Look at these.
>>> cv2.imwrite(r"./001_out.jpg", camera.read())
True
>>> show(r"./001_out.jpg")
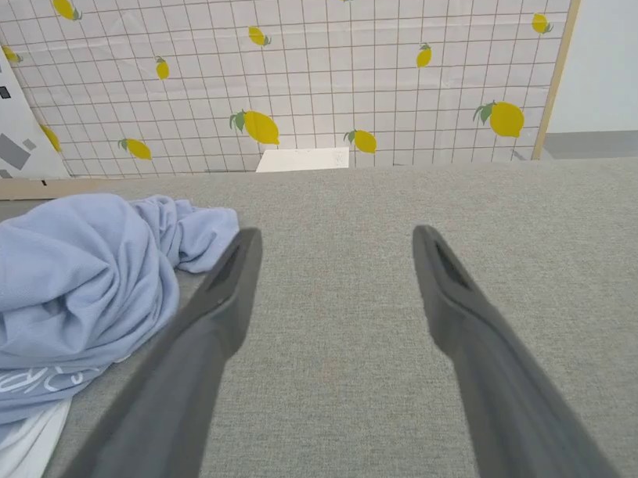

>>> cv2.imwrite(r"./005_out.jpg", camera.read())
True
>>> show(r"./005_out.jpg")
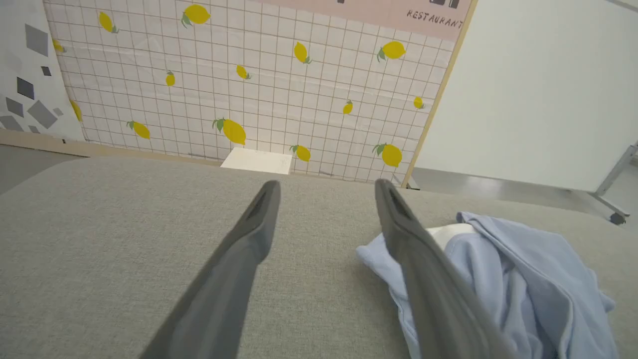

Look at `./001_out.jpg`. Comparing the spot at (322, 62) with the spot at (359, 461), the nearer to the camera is the spot at (359, 461).
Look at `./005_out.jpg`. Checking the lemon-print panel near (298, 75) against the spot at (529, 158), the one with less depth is the lemon-print panel near (298, 75).
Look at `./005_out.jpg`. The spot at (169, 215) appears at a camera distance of 28.2 centimetres.
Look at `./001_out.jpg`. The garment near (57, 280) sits 21.0 centimetres from the camera.
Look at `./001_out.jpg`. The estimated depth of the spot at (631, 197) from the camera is 35.1 centimetres.
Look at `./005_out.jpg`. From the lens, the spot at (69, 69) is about 75.9 centimetres away.
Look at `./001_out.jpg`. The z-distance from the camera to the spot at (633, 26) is 87.4 centimetres.
